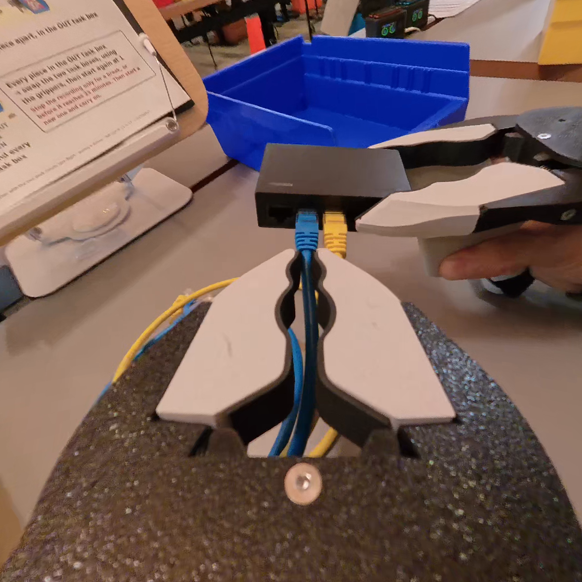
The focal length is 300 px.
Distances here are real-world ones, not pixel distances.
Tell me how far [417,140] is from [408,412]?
176 mm

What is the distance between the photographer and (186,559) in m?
0.04

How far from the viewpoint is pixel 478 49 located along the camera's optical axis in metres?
0.50

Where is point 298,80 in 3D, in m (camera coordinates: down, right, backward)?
(-0.353, 0.015, -0.488)

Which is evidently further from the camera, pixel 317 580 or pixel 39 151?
pixel 39 151

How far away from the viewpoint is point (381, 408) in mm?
65

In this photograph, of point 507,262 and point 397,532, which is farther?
point 507,262

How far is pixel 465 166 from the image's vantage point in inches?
7.10

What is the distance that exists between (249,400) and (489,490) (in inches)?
1.86

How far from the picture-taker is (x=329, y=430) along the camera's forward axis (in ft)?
0.63

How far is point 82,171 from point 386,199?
10.85 inches

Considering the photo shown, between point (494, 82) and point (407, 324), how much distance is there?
577 mm

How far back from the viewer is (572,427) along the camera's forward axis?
17.0 cm

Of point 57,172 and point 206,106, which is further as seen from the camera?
point 206,106

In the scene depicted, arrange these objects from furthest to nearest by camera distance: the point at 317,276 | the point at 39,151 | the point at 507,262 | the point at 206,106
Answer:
the point at 206,106
the point at 39,151
the point at 507,262
the point at 317,276

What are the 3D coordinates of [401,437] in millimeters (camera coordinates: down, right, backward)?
(29, 23, -61)

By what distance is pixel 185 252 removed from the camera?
0.35 metres

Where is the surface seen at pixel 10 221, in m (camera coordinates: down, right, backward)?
(-0.057, -0.224, -0.253)

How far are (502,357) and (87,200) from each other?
54.6 cm

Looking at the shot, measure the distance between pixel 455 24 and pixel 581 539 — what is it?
0.89 metres

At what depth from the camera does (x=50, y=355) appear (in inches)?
11.69

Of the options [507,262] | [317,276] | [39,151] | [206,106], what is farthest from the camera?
[206,106]

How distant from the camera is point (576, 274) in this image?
16.9 centimetres
